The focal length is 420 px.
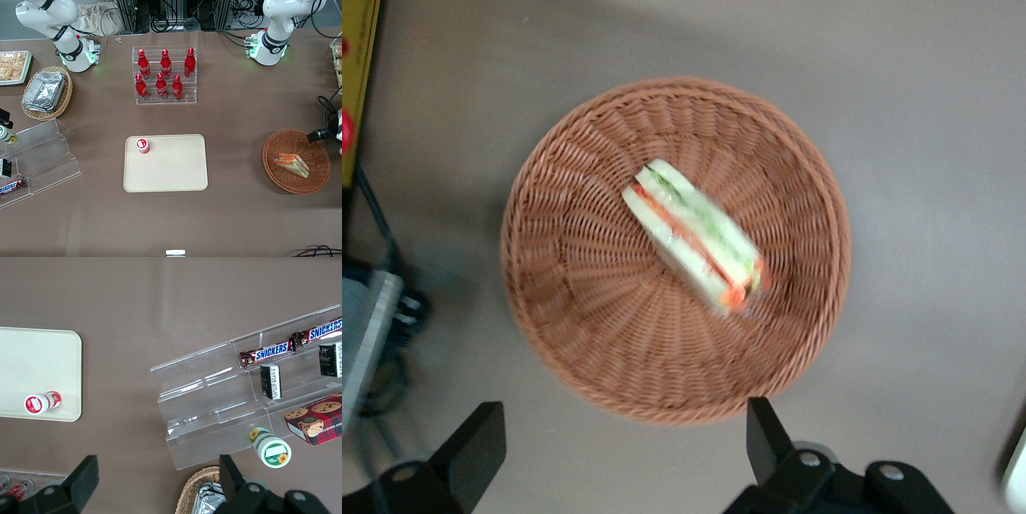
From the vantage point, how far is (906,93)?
0.375 meters

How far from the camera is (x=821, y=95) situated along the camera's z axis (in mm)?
376

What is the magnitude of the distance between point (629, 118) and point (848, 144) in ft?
0.661

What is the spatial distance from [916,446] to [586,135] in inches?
17.58

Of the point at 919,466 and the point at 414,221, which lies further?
the point at 919,466

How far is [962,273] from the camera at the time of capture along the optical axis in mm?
400

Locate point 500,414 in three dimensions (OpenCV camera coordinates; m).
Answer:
(-0.063, 0.052, 0.140)

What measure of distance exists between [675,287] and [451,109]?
0.869 feet

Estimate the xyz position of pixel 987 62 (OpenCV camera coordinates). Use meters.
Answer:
(0.269, -0.179, 0.370)

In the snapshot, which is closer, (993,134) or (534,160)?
(534,160)

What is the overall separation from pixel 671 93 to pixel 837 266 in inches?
7.58

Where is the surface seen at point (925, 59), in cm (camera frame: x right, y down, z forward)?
(21.4, -18.2, 37.0)

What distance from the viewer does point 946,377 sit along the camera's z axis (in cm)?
41.7

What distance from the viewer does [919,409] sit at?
42.3cm

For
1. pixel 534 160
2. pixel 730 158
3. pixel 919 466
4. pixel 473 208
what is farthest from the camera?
pixel 919 466

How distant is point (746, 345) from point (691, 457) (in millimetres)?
142

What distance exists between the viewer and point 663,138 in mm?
369

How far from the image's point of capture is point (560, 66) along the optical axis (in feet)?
1.231

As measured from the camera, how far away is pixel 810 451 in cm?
11.0

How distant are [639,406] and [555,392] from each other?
10.9 centimetres

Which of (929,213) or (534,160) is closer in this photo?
(534,160)

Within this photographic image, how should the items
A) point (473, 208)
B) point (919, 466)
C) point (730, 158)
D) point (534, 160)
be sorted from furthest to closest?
point (919, 466)
point (473, 208)
point (730, 158)
point (534, 160)

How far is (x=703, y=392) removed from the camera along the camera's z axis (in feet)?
1.257
